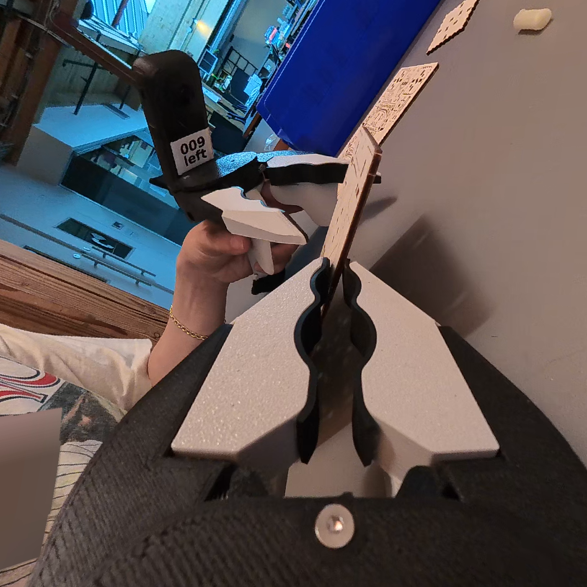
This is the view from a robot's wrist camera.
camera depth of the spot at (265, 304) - 0.104 m.
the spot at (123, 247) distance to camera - 4.883 m.
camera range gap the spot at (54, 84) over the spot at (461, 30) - 4.667 m.
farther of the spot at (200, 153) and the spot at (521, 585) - The spot at (200, 153).
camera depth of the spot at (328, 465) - 0.174 m.
